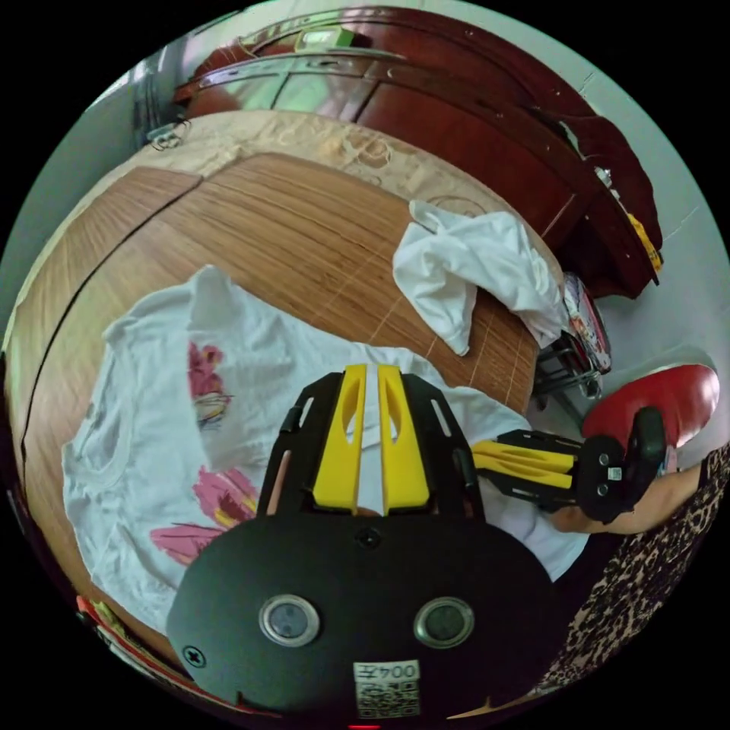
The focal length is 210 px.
<question>Report the depth value at the point at (283, 498).</question>
<answer>0.058 meters</answer>
<question>What depth does the camera see the point at (469, 201) at?</question>
<answer>0.402 meters</answer>
<question>The point at (383, 338) — depth?</question>
<answer>0.289 meters</answer>
<question>how far is the point at (283, 498) from the point at (550, 455) in real life</question>
<answer>0.278 meters</answer>
